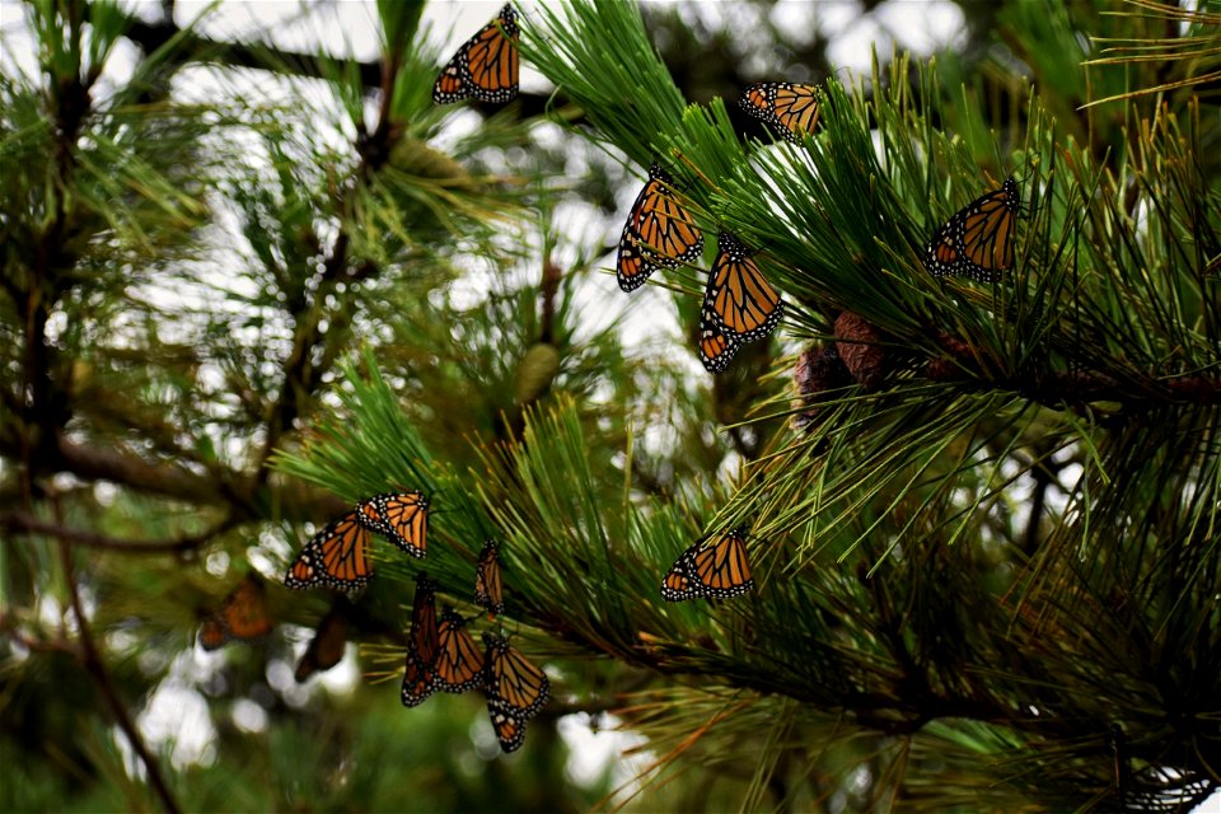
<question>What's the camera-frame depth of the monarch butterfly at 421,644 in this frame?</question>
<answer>91.0 centimeters.</answer>
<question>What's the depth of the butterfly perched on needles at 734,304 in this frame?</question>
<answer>79.9 centimeters.</answer>
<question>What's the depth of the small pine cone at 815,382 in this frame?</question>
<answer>83.6 centimeters.</answer>
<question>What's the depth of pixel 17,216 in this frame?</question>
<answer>113.2 centimeters.</answer>
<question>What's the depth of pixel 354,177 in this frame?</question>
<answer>116.2 centimeters.</answer>
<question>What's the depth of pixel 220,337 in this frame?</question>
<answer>128.0 centimeters.</answer>
